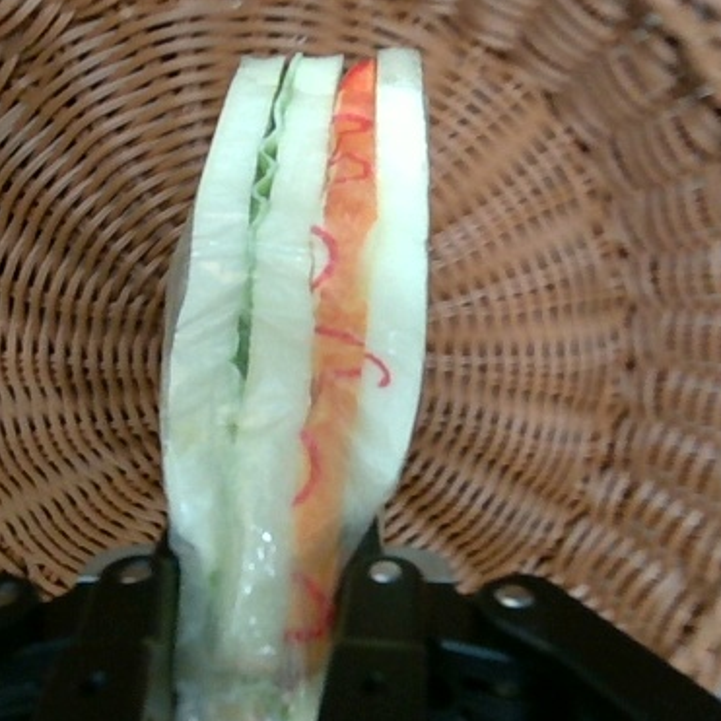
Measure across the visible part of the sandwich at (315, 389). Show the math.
Physical span ≈ 4.5 cm
Opposite edges: (161, 379), (419, 397)
Apparent span = √((419 - 161)² + (397 - 379)²) = 259 px
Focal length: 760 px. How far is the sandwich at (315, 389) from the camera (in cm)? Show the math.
Distance = focal length · physical span / apparent span = 760 · 4.5 / 259 = 13.2 cm
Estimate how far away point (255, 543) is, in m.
0.12
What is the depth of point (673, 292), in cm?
21.4
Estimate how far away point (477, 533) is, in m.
0.24
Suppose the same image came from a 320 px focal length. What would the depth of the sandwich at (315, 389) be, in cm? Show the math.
Distance = focal length · physical span / apparent span = 320 · 4.5 / 259 = 5.6 cm
